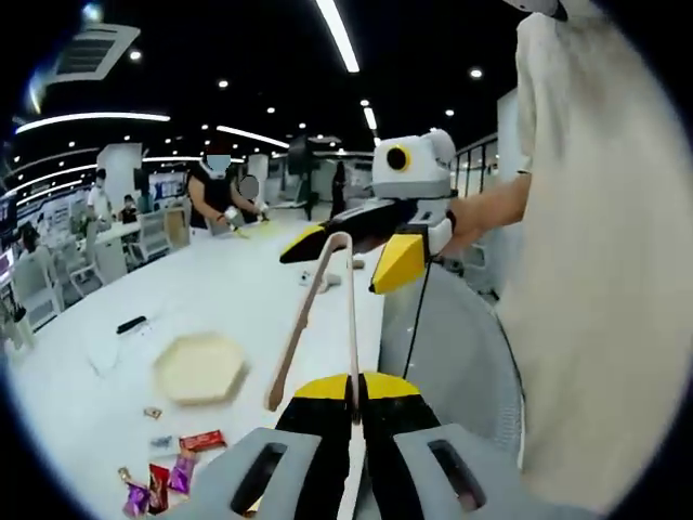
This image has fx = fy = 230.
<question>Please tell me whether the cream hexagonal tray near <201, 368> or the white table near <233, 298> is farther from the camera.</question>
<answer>It would be the white table.</answer>
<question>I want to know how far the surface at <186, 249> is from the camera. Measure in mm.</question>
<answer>Roughly 1088 millimetres.</answer>
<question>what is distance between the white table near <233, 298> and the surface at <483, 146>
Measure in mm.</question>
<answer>Around 5038 millimetres.</answer>
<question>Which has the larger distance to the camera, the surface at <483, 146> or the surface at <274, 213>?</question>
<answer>The surface at <483, 146>, I'd say.</answer>
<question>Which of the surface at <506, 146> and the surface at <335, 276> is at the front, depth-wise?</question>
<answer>Should be the surface at <335, 276>.</answer>
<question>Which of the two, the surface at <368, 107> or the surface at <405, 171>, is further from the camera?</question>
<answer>My answer is the surface at <368, 107>.</answer>
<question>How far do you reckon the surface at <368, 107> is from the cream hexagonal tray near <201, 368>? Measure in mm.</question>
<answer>It comes to 4408 millimetres.</answer>
